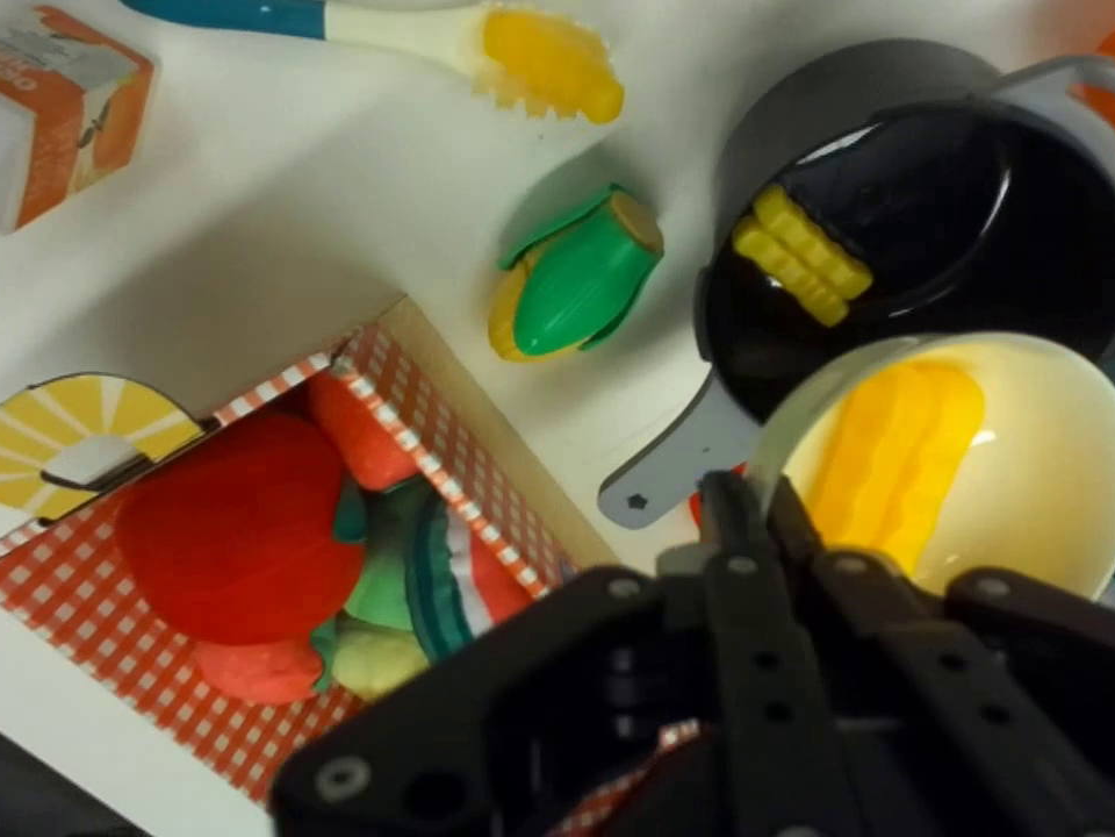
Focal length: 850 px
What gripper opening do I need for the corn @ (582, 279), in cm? 4.2cm.
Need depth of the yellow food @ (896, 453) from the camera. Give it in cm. 18.2cm.
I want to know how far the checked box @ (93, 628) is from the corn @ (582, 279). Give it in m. 0.236m.
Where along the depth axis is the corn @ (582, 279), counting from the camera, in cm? 29.0cm.
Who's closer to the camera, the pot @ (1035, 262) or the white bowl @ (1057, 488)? The white bowl.
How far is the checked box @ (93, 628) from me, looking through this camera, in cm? 33.5cm.
